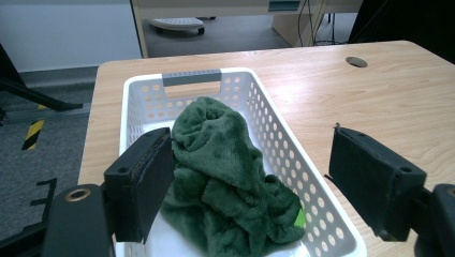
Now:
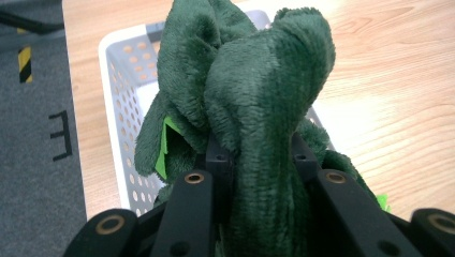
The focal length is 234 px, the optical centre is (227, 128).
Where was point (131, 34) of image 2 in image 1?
[151, 77]
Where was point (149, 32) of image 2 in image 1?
[164, 78]
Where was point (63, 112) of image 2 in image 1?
[53, 180]
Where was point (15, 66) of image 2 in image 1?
[23, 135]
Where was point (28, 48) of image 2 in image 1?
[41, 121]
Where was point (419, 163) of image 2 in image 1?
hidden
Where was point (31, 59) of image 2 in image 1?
[41, 130]
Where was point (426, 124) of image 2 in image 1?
hidden
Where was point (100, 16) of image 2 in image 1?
[124, 78]
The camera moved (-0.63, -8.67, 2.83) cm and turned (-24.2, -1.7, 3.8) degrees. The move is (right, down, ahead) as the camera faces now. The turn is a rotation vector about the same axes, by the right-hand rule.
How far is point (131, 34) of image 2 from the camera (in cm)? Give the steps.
In image 1: (151, 77)
Lens distortion: small
Corrected for the turn = (151, 77) rotated by (24.2, 1.7, -3.8) degrees = (136, -37)
Disparity in y = -37 - 34 = -71 px
Pixels from centre = -37 - 128 = -165 px
Depth = (focal length * move down - pixels from centre * move ahead) / disparity = (234 * (-8.67) - (-165) * 2.83) / (-71) = (-2028.78 - (-466.95)) / (-71) = -1561.83 / (-71) = 22.0 cm
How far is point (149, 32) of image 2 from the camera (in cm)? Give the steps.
In image 1: (164, 78)
Lens distortion: small
Corrected for the turn = (164, 78) rotated by (24.2, 1.7, -3.8) degrees = (152, -37)
Disparity in y = -37 - 32 = -69 px
Pixels from centre = -37 - 128 = -165 px
Depth = (focal length * move down - pixels from centre * move ahead) / disparity = (234 * (-8.67) - (-165) * 2.83) / (-69) = (-2028.78 - (-466.95)) / (-69) = -1561.83 / (-69) = 22.6 cm
